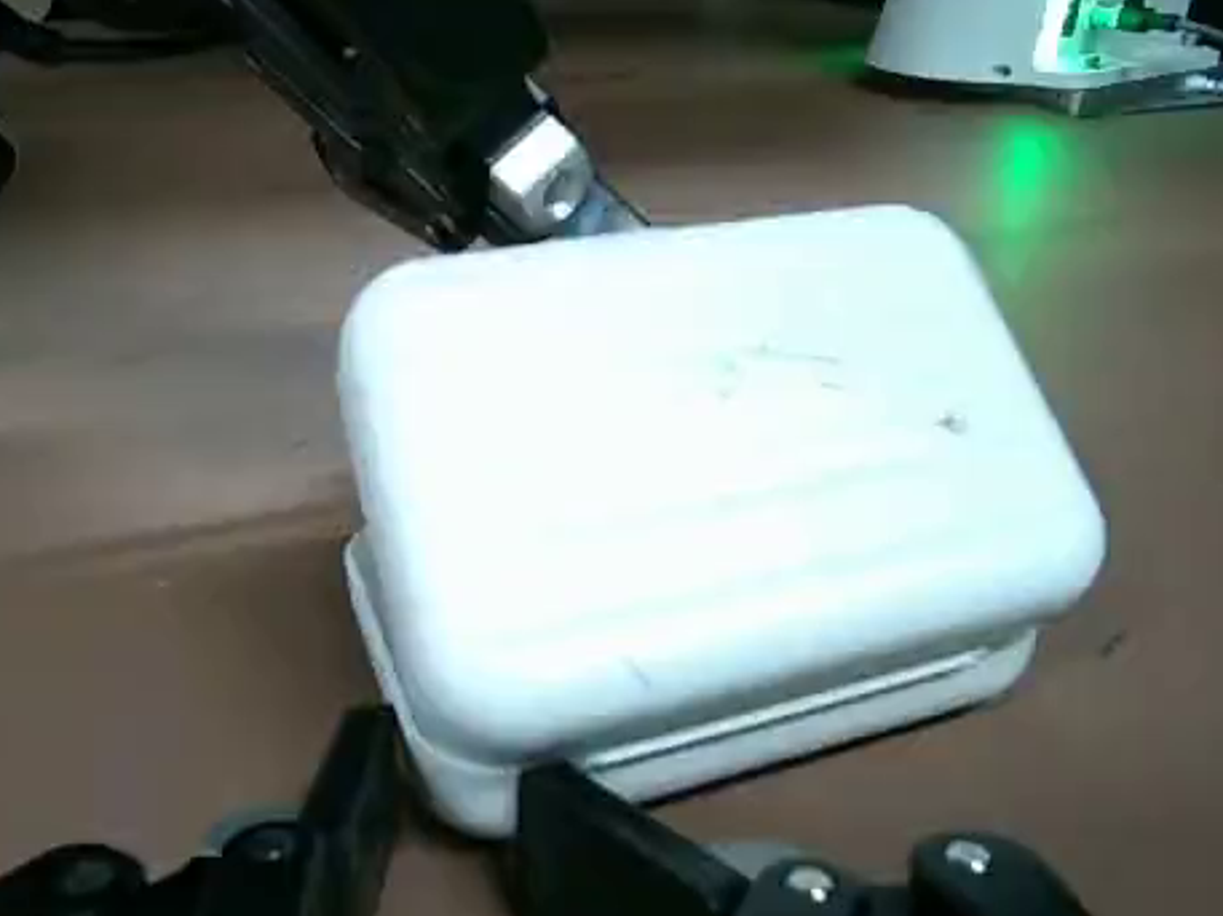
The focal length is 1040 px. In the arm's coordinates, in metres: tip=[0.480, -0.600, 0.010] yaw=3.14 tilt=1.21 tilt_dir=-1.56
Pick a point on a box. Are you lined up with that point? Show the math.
Box: pixel (710, 486)
Going straight down, the gripper lands at: (471, 766)
Error right in the image: about 0.036 m
Error up in the image: about 0.016 m
Image right, in the arm's axes = (cos(yaw), sin(yaw)) = (cos(3.14), sin(3.14)) = (-1.000, 0.002)
Image up, in the arm's axes = (-sin(yaw), cos(yaw)) = (-0.002, -1.000)
Move = error right * image right + error up * image up = 0.036 * (-1.000, 0.002) + 0.016 * (-0.002, -1.000) = (-0.036, -0.016) m
Target = tip + move = (0.480, -0.600) + (-0.036, -0.016) = (0.444, -0.616) m
Distance to move = sqrt((-0.036)^2 + (-0.016)^2) = 0.039 m
Lined up (within 0.02 m)? 0.039 >= 0.02, so no
